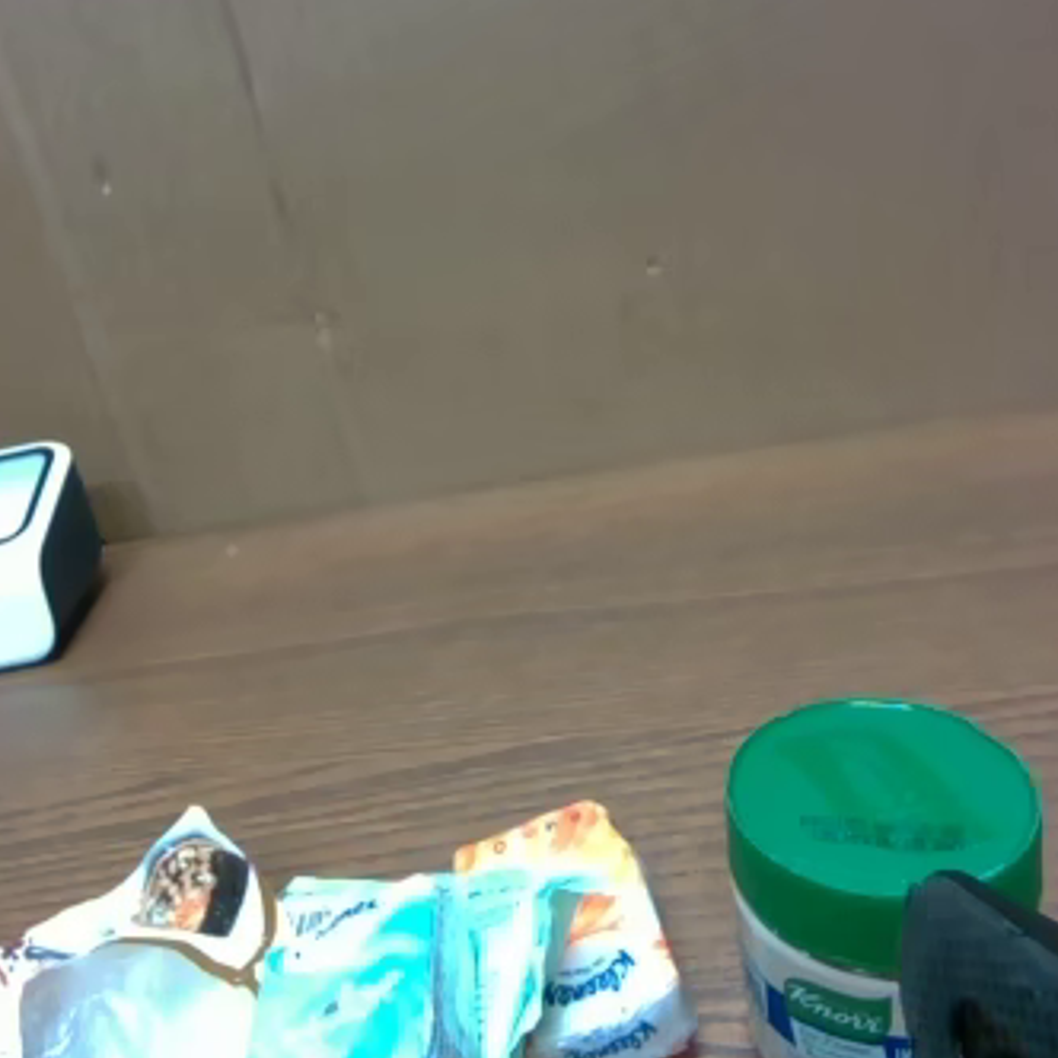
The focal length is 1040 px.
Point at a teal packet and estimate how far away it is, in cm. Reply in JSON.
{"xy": [399, 1002], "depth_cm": 22.4}
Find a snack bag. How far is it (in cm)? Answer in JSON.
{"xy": [619, 1024], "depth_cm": 26.4}
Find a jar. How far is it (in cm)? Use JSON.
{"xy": [881, 795], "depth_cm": 22.8}
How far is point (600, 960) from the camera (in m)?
0.274
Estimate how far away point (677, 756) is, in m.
0.381
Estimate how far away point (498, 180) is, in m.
0.563
